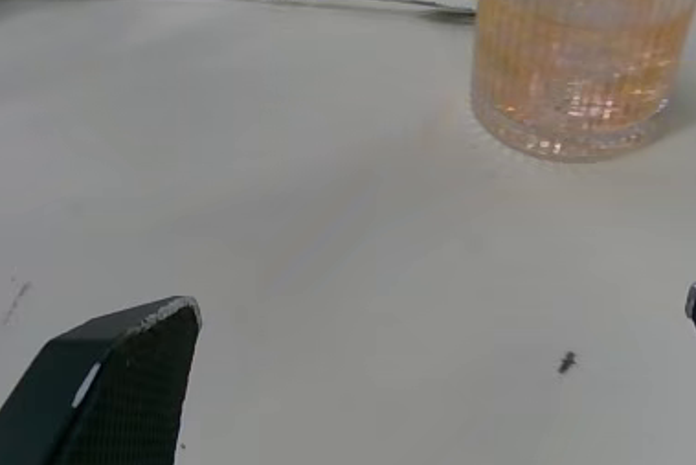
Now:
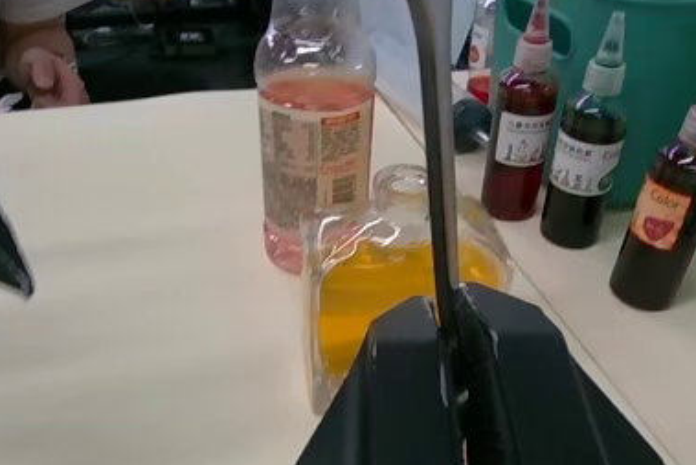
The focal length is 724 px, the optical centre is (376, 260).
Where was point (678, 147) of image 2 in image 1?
out of view
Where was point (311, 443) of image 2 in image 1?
on the gripper
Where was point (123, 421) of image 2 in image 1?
out of view
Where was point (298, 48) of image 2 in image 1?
out of view
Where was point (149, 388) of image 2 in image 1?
out of view
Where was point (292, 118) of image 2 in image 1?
out of view
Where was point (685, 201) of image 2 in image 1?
out of view
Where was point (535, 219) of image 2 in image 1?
out of view
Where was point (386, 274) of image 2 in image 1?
out of view
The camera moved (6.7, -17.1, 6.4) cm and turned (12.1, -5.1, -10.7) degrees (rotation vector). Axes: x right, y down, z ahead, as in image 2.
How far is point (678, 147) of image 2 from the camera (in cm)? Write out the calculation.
In image 1: out of view, so can't triangulate
Depth by eye: about 38.1 cm
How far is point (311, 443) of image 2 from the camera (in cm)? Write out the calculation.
In image 1: it moves with the camera, so can't triangulate
Depth by eye: about 7.2 cm
